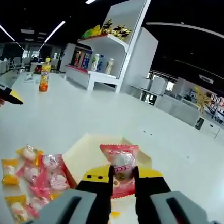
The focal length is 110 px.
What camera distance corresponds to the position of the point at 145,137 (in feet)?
1.407

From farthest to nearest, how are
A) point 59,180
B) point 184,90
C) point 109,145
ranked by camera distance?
point 184,90, point 59,180, point 109,145

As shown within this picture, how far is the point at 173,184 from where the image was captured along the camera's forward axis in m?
0.208

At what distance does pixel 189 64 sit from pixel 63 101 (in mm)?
5150

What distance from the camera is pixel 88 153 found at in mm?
262

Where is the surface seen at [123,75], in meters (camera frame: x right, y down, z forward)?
(0.112, -0.390, 1.098)

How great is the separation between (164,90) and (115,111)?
7.171 ft

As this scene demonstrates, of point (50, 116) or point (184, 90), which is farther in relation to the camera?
point (184, 90)

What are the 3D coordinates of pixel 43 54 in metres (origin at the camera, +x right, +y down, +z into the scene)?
(-4.023, -3.221, 4.699)

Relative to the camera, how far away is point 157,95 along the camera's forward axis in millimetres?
2302

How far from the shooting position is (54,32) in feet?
13.102

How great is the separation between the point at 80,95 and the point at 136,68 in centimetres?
241.2

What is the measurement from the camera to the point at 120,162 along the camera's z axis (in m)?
0.108

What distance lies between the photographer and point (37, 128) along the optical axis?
0.293 meters

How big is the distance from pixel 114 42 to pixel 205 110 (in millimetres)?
6592

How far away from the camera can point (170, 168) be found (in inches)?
10.67

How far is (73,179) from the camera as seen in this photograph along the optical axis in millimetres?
167

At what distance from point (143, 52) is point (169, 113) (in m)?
2.411

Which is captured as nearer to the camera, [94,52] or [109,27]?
[109,27]

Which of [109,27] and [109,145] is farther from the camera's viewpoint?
[109,27]

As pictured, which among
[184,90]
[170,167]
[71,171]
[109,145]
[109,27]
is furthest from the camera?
[184,90]

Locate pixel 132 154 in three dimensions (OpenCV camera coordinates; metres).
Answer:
(0.023, 0.049, 0.119)

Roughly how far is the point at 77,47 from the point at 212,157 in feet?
23.523
